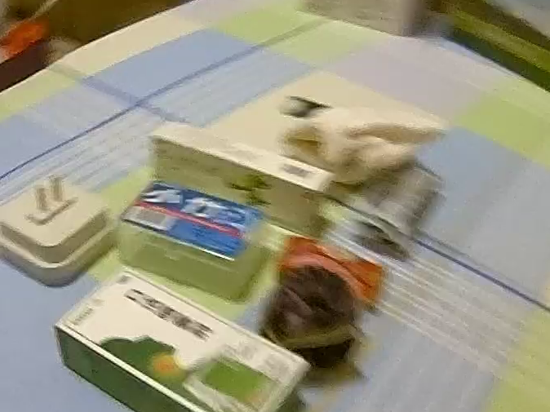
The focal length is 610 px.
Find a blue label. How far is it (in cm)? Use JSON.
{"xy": [215, 226], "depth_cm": 37.5}
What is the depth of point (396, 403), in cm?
32.9
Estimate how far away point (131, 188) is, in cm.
45.8
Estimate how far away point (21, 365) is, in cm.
32.9
